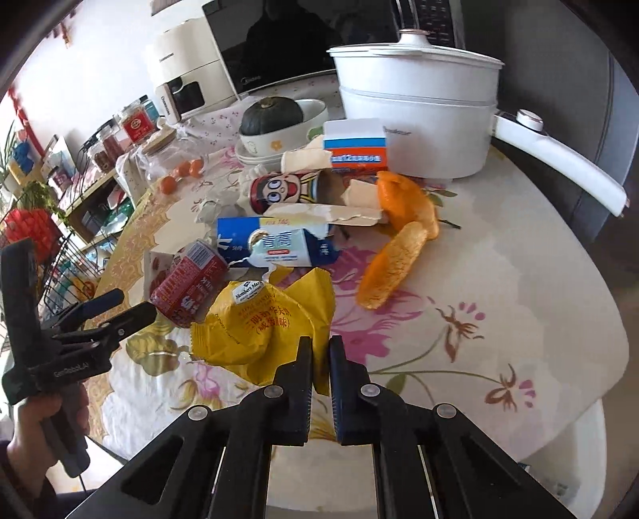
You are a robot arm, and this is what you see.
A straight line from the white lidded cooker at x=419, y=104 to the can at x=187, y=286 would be 0.296 m long.
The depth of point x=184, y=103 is 0.417 m.
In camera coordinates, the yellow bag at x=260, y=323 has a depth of 0.146 m.
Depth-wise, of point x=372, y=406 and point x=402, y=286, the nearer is point x=372, y=406.
